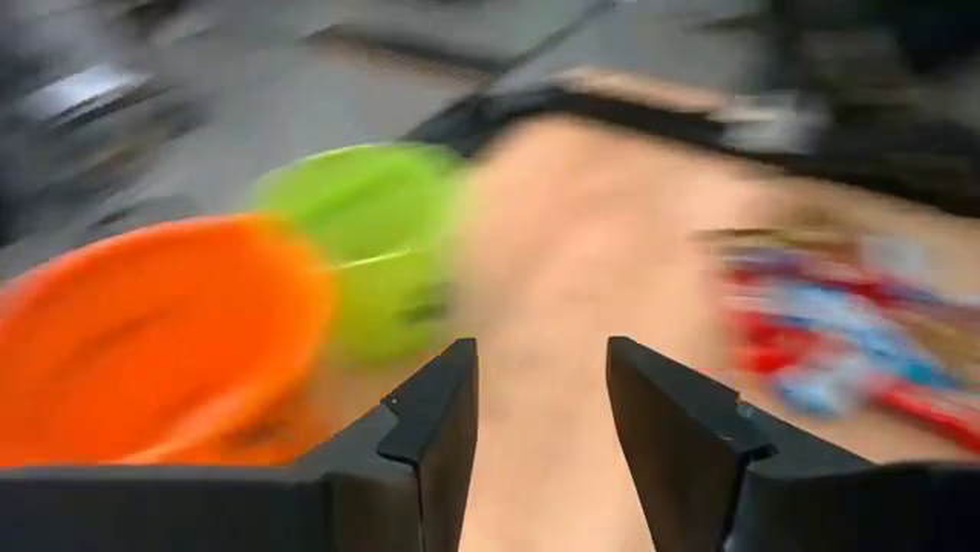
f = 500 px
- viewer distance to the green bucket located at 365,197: 42 centimetres.
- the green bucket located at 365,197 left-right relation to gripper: Left.
